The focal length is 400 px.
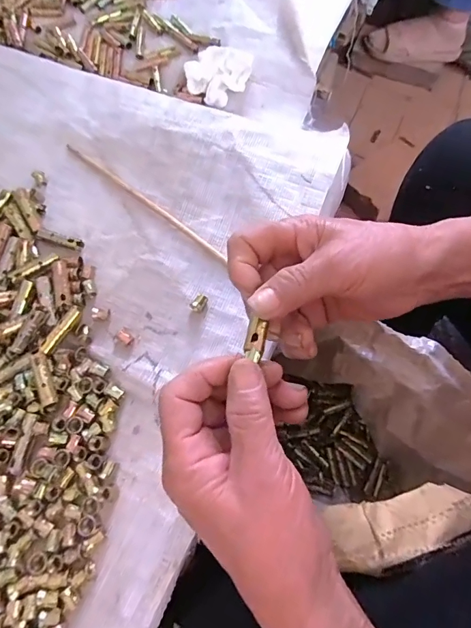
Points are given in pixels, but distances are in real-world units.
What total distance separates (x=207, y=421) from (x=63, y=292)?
0.576ft

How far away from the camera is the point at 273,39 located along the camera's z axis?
417mm

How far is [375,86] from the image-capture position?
1021 mm

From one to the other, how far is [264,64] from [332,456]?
1.537ft

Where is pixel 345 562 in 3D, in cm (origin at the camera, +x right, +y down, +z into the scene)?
(8.3, 18.4, 31.1)

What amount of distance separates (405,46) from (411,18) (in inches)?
2.80

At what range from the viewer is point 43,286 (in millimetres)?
325

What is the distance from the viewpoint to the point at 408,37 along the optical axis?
94.6cm

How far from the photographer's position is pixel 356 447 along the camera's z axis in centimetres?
51.8

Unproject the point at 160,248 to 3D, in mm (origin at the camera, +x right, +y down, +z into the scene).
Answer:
(-65, -58, 350)

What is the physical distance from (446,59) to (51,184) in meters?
1.102

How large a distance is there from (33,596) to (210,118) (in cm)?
39.4

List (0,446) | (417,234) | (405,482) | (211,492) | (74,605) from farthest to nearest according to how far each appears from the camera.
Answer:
(405,482) → (0,446) → (74,605) → (417,234) → (211,492)

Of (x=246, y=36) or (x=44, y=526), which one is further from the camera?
(x=246, y=36)

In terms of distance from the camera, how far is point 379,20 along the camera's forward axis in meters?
0.992

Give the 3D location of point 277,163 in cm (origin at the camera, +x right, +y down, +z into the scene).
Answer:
(3.7, -13.3, 34.3)

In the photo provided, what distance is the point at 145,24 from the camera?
1.454 feet

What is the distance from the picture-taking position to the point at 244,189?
34.3 cm

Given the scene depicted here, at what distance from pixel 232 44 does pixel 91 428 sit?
0.412m

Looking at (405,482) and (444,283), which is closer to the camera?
(444,283)

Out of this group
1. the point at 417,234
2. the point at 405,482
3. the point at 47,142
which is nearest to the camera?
the point at 417,234

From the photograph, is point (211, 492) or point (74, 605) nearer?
point (211, 492)

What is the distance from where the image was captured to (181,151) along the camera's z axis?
366 mm
